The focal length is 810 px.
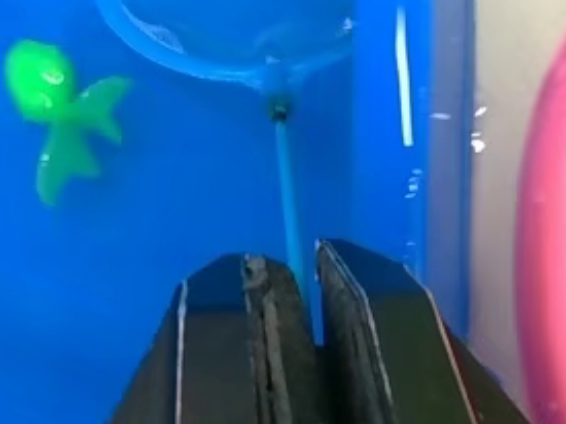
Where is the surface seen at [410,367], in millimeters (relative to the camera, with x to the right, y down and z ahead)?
(10, 13, 66)

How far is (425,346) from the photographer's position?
0.069m

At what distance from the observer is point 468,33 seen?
15.6cm

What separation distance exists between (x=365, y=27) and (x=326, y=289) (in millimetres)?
40

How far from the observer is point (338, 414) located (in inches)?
2.70

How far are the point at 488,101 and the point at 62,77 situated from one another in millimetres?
94

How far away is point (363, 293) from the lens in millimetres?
74

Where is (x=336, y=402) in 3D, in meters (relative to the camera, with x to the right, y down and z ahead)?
(0.005, 0.016, 0.069)

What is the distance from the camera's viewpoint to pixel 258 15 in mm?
166

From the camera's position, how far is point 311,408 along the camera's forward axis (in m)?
0.065

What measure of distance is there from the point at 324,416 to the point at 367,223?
4.4 centimetres

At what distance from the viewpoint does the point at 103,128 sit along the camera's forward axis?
0.592ft

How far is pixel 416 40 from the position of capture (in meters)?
0.105

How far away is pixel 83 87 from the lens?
18.3cm

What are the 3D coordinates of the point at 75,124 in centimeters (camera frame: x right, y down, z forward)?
(-4.8, -2.0, 18.4)

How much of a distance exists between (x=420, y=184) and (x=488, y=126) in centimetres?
6.6

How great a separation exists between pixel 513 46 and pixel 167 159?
0.075m
